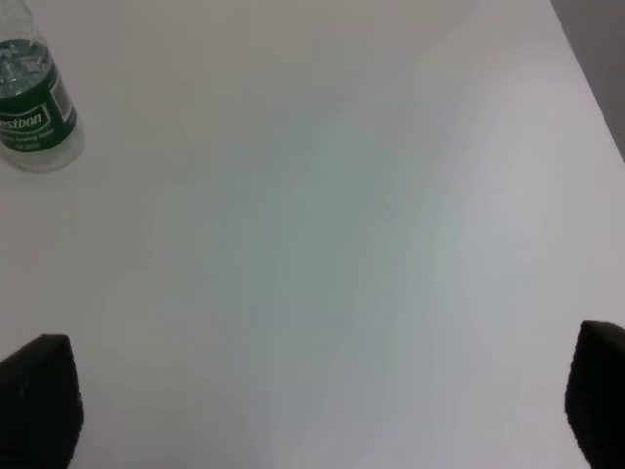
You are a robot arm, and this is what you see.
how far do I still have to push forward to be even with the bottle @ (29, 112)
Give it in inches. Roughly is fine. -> 10
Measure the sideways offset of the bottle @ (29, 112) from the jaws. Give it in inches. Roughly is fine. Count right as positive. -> -7
